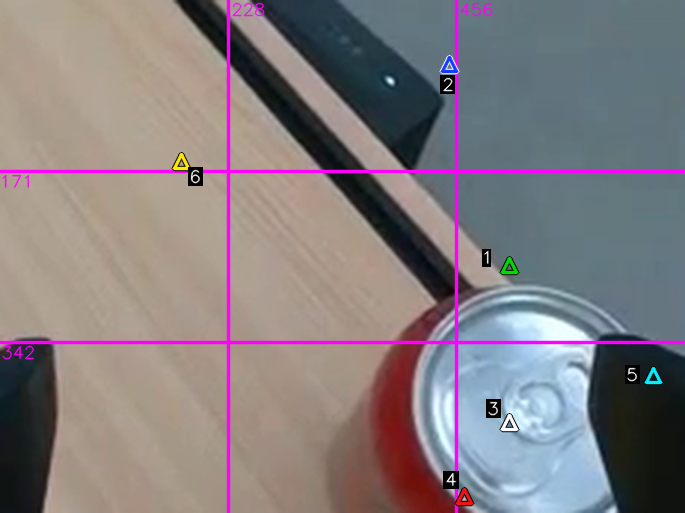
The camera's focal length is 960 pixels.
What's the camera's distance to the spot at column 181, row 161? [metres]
0.358m
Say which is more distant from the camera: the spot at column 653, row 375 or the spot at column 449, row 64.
the spot at column 449, row 64
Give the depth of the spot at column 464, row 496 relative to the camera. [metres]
0.203m
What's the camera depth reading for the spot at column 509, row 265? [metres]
1.307m
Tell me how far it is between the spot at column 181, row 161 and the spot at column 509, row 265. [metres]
0.989m
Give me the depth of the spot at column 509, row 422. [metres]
0.211m
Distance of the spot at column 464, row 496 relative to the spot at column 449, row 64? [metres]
1.265m
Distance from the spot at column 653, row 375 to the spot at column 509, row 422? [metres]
0.114m
